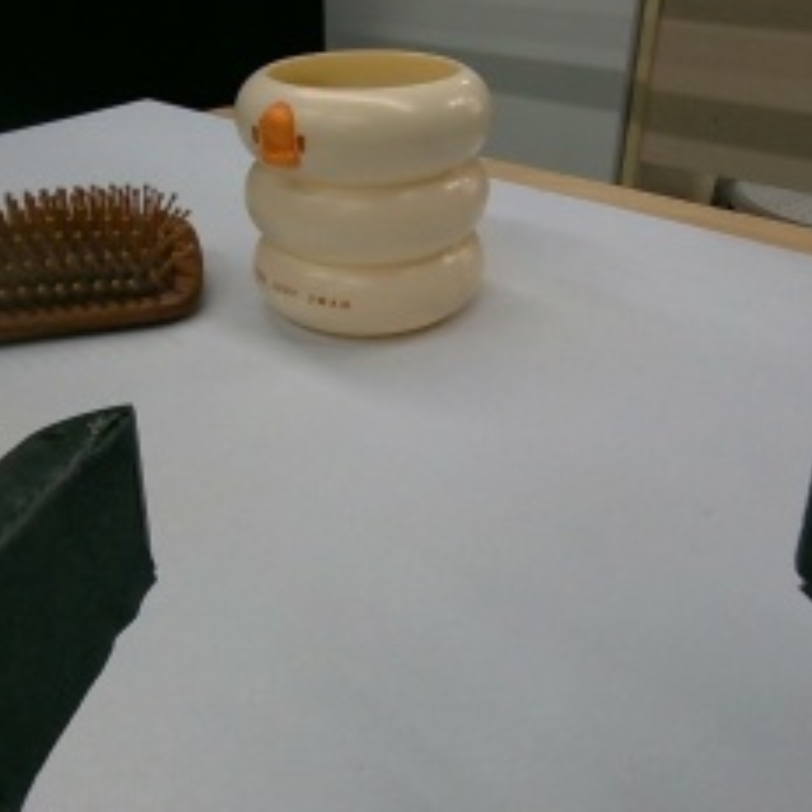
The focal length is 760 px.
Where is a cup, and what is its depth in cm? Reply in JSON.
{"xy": [365, 190], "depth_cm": 28.5}
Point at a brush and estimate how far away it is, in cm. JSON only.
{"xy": [40, 271], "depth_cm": 31.8}
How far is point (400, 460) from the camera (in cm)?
25.5
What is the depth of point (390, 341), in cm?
32.2
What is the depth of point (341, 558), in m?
0.22
